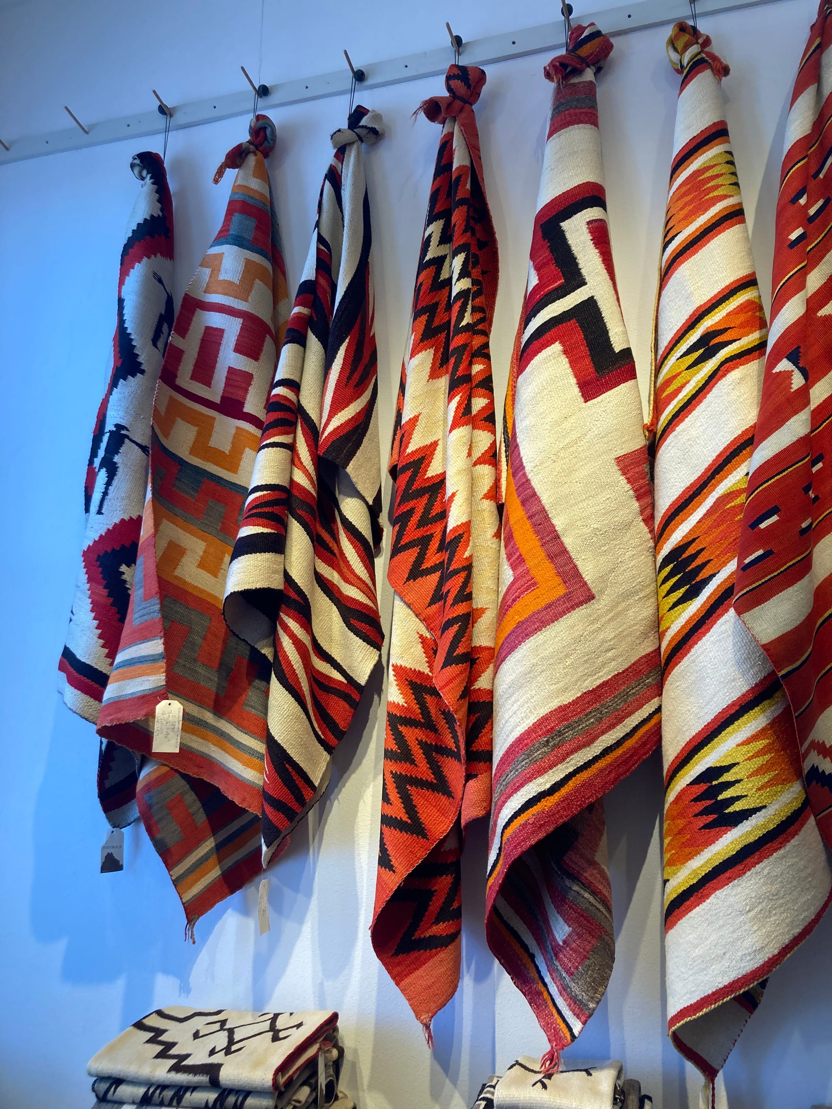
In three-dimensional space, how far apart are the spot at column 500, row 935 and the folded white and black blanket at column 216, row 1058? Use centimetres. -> 45
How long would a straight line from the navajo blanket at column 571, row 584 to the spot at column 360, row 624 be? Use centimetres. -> 40
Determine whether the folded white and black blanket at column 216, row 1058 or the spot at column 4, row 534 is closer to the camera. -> folded white and black blanket at column 216, row 1058
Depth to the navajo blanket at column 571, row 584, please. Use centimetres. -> 160
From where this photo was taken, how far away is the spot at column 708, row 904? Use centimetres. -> 148
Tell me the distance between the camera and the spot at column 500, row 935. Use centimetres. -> 163
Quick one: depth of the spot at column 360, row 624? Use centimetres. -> 184
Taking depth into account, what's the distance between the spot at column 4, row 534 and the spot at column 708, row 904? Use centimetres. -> 147
